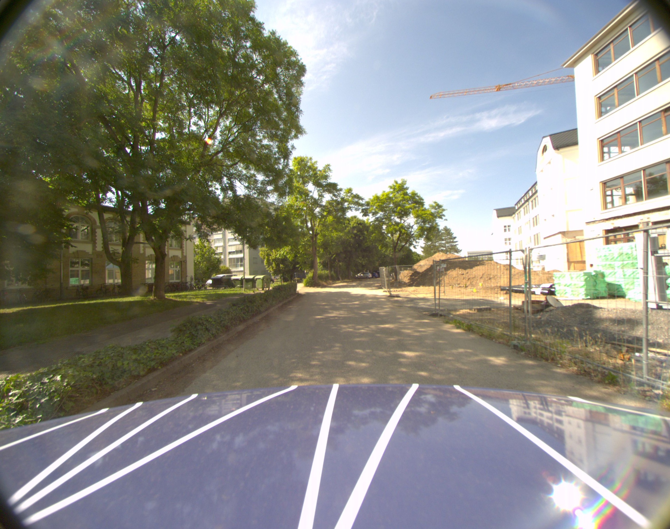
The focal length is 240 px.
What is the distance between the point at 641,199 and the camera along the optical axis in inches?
704

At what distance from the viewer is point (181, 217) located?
22.3ft

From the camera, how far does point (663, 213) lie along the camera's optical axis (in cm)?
1670

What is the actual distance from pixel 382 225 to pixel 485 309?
2035 centimetres

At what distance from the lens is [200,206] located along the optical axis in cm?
669

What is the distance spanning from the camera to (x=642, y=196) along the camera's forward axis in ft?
58.5

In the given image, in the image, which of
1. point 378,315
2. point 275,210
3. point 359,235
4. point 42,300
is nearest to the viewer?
point 378,315

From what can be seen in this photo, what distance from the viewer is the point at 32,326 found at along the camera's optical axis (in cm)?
734

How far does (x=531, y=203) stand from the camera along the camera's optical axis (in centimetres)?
5369

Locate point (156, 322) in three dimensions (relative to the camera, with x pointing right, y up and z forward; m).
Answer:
(-6.10, -1.87, 7.99)

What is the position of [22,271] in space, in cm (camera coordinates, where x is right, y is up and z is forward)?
(-1126, -15, 843)

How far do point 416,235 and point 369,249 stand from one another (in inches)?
630

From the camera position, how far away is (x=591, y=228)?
2127 centimetres

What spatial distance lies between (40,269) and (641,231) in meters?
35.5

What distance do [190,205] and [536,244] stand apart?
6695 cm

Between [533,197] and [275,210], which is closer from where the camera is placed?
[275,210]

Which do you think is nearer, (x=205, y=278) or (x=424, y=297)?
(x=424, y=297)

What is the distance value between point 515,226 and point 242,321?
8218 centimetres

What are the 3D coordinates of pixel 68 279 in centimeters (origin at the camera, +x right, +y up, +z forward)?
(-2057, -92, 1804)

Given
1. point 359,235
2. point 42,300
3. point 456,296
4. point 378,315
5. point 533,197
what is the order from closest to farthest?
point 378,315 → point 456,296 → point 42,300 → point 359,235 → point 533,197

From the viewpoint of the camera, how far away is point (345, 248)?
3083 centimetres

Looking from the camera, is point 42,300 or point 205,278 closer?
point 42,300

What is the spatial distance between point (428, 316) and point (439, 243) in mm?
76660
